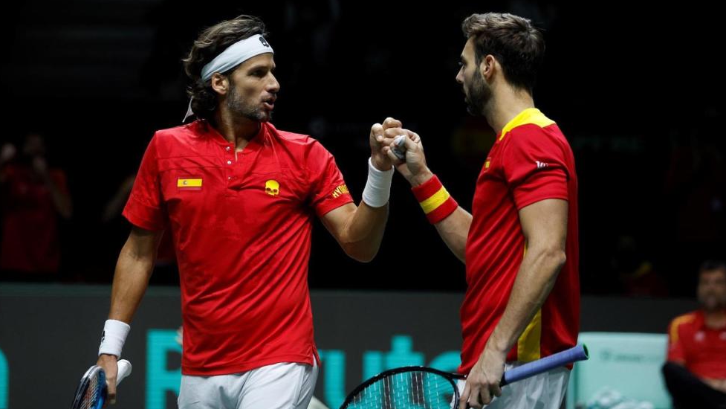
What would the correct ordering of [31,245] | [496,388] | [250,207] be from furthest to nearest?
1. [31,245]
2. [250,207]
3. [496,388]

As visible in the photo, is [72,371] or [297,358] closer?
[297,358]

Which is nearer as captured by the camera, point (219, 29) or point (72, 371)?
point (219, 29)

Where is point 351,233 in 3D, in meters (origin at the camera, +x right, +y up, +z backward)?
(-0.04, -0.10, -7.38)

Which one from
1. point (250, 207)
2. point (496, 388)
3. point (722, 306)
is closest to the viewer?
point (496, 388)

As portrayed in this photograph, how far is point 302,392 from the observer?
7.09 m

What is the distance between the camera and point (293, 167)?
744cm

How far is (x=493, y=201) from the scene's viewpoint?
21.2 feet

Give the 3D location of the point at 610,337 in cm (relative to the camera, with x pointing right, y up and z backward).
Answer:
(147, -79, -1281)

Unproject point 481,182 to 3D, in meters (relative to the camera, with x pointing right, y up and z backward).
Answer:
(0.36, 0.07, -6.61)

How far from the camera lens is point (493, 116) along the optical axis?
6.72 m

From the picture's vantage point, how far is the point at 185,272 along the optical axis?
7276mm

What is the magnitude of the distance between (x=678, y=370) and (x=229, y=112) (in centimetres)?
562

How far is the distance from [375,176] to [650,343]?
6.10 m

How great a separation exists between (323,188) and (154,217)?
60cm

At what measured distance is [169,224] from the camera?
776 cm

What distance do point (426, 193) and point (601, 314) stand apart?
5955 mm

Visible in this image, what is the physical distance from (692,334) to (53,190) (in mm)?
5173

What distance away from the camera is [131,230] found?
7.54 metres

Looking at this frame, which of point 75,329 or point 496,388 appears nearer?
point 496,388

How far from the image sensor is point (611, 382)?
1292 cm

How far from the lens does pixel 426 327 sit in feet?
43.1

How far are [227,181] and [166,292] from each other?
597 centimetres
